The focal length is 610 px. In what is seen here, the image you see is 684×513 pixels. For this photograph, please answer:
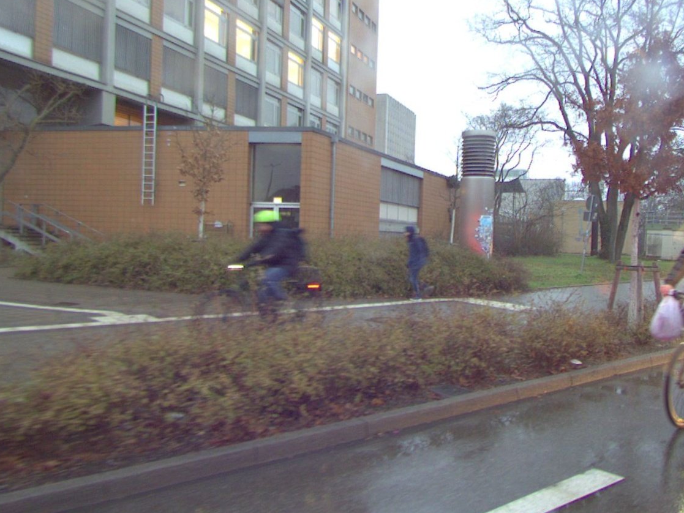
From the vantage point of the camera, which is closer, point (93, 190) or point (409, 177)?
point (93, 190)

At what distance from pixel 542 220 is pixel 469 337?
1484 inches

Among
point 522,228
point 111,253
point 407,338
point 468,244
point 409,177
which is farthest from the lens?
point 522,228

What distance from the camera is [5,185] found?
2575 cm

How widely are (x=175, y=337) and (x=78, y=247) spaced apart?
11.8m

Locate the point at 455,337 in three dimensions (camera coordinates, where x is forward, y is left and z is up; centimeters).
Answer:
(649, -122, -83)

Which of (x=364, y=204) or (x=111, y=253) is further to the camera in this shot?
(x=364, y=204)

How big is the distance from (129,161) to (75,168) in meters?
2.52

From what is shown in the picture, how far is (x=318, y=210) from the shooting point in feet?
72.7

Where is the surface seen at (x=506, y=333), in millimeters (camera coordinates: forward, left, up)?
(7540, -2047, -921)

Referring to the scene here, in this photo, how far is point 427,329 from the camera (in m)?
7.21

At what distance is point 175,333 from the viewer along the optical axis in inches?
225

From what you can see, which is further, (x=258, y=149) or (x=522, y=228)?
(x=522, y=228)

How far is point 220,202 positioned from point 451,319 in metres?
16.8

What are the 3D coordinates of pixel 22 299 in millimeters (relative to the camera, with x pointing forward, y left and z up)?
(12178, 6281, -814)

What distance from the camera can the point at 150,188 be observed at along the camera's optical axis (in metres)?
23.5

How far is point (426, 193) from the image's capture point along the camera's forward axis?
108ft

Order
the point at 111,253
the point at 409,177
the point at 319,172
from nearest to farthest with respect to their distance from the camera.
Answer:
the point at 111,253 → the point at 319,172 → the point at 409,177

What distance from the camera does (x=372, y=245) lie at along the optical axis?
15.1 metres

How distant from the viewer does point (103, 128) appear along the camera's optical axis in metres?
24.2

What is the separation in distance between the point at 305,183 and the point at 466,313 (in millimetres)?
14328

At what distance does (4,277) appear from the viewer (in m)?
16.2

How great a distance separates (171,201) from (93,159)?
3876 millimetres
